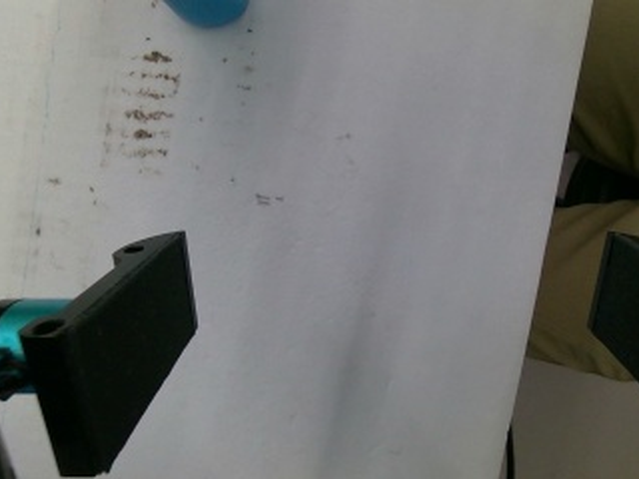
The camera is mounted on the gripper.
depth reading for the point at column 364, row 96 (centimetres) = 24
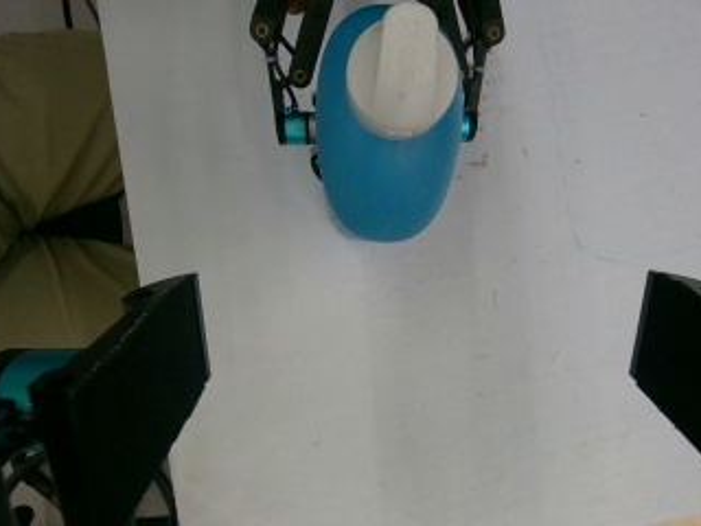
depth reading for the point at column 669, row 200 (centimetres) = 34
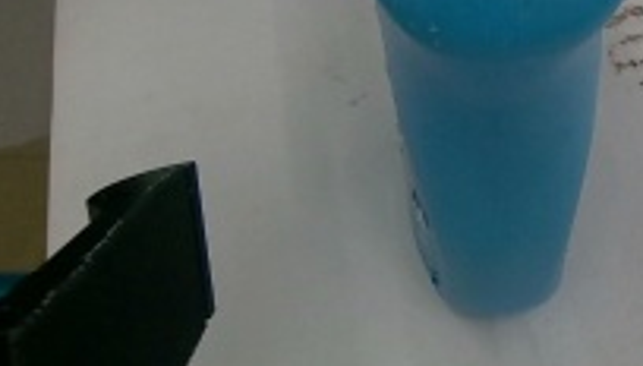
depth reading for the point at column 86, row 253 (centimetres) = 7
